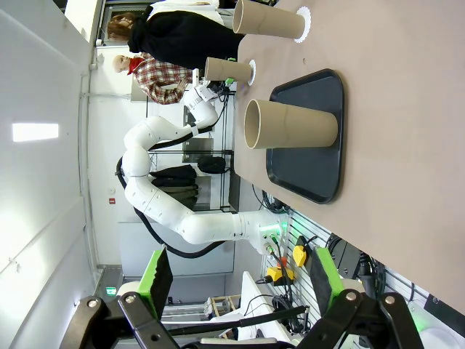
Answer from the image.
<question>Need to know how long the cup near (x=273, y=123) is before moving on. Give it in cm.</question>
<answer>17 cm</answer>
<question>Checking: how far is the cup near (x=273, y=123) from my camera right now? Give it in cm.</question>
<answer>41 cm</answer>
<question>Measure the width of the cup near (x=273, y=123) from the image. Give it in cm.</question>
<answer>7 cm</answer>
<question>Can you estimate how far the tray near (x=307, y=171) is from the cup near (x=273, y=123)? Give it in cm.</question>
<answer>20 cm</answer>
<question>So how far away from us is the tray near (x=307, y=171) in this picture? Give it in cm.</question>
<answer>56 cm</answer>
